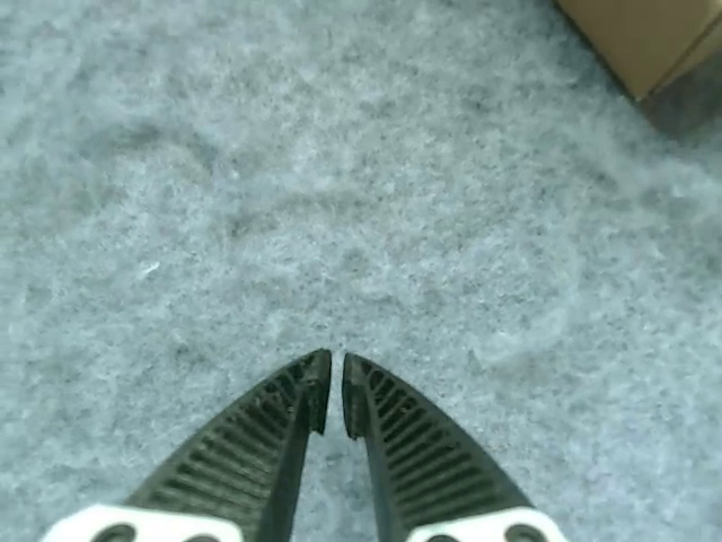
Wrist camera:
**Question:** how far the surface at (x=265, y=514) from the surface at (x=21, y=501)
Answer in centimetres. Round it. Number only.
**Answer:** 10

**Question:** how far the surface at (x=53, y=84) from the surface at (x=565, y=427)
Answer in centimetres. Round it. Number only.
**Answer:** 18

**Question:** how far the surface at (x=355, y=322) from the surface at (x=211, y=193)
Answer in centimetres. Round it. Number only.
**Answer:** 6

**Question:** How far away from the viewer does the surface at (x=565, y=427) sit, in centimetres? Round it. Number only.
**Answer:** 13

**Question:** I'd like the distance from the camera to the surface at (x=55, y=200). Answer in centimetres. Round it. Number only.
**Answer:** 15

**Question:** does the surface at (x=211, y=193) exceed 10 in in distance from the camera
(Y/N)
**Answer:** N.

